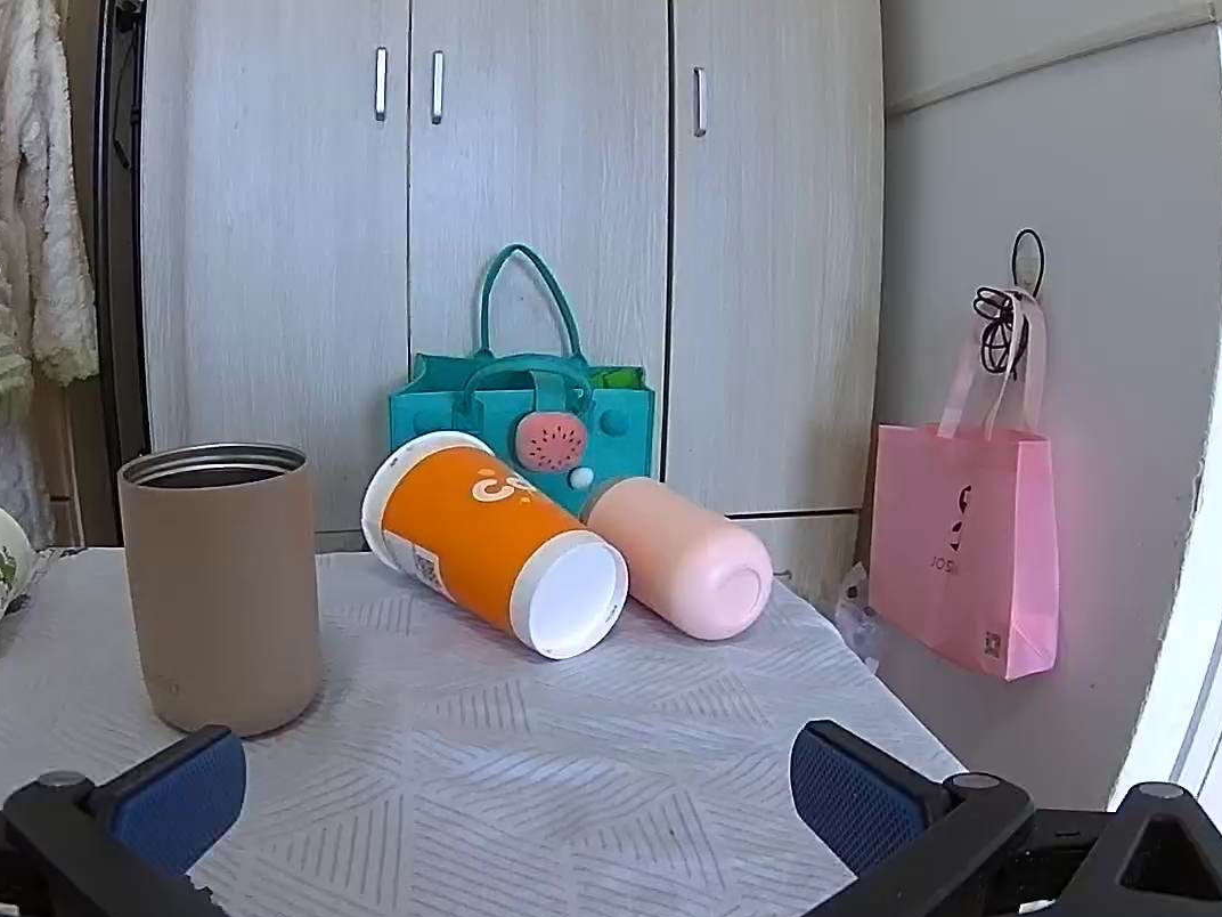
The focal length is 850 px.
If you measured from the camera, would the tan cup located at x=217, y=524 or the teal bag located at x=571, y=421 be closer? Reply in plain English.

Between the teal bag located at x=571, y=421 and the tan cup located at x=217, y=524, the nearer to the camera turns out to be the tan cup.

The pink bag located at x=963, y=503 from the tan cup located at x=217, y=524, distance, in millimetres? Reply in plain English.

The vector from the pink bag located at x=963, y=503 to the tan cup located at x=217, y=524 has a length of 876 millimetres.

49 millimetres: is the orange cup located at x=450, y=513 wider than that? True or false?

True.

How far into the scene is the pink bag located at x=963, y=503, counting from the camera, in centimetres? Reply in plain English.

In this image, the depth of the pink bag located at x=963, y=503 is roughly 89.3 centimetres.

